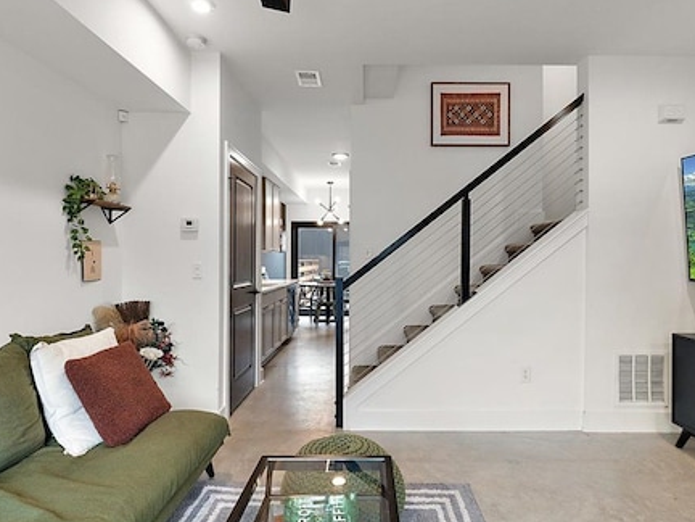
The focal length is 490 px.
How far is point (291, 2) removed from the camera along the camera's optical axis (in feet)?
9.28

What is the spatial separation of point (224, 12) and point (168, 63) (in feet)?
1.65

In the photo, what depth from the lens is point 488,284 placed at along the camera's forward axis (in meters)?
3.64

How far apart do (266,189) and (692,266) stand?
4406 mm

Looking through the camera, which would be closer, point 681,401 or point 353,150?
point 681,401

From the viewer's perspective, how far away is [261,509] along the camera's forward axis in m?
1.82

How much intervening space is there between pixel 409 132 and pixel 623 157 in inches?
78.9

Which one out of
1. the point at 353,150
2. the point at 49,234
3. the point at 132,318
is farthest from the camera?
the point at 353,150

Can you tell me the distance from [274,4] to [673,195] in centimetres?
311

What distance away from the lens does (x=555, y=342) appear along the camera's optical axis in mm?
3624

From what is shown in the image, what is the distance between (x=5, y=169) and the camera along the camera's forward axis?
8.35 ft

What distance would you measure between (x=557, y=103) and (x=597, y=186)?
1848 millimetres

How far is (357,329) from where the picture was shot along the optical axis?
4827 mm

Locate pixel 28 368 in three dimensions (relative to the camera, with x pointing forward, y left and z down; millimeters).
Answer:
(2240, 1401, 471)

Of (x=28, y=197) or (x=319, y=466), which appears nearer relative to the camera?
(x=319, y=466)

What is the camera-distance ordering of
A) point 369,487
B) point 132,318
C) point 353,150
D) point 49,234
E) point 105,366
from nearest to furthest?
1. point 369,487
2. point 105,366
3. point 49,234
4. point 132,318
5. point 353,150

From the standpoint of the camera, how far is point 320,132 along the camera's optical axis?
5.96 meters

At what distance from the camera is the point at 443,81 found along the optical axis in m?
4.85

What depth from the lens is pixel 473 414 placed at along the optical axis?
3.65 metres

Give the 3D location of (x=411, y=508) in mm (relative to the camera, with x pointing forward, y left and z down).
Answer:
(2459, -321, 1234)

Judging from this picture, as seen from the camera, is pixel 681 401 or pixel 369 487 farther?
pixel 681 401

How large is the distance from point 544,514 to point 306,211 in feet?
27.6

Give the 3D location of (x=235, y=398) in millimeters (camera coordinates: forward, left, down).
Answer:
(4132, 918, 1137)
